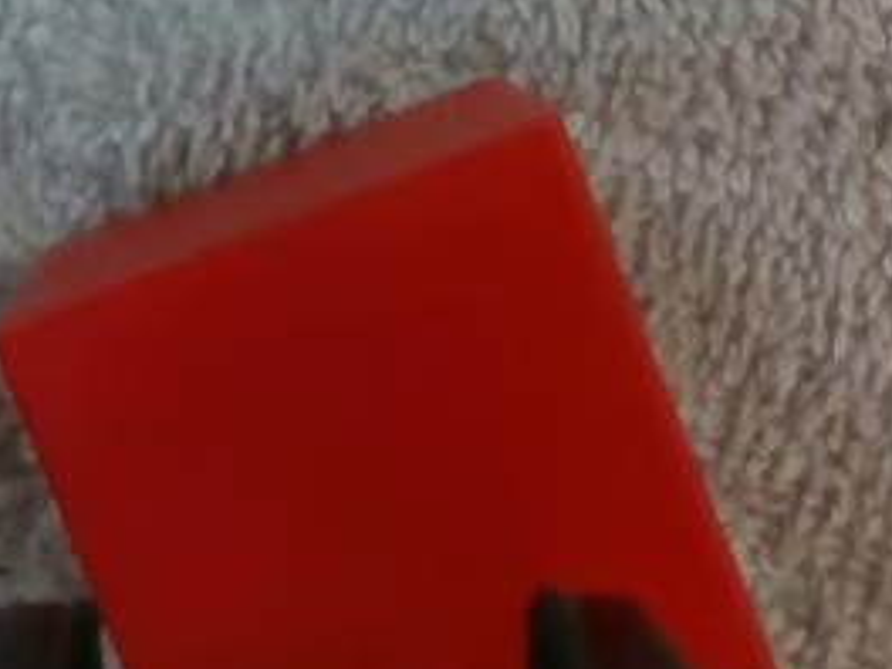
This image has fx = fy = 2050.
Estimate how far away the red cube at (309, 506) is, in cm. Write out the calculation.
True size: about 4.0 cm
Edges: (97, 589), (657, 371)
Size in pixels = sqrt((657 - 97)^2 + (589 - 371)^2) = 601 px
Depth = focal length * true size / size in pixels = 2050 * 4.0 / 601 = 13.6 cm
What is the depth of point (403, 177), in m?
0.134
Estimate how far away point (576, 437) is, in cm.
13.5
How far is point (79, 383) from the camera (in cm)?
13.5
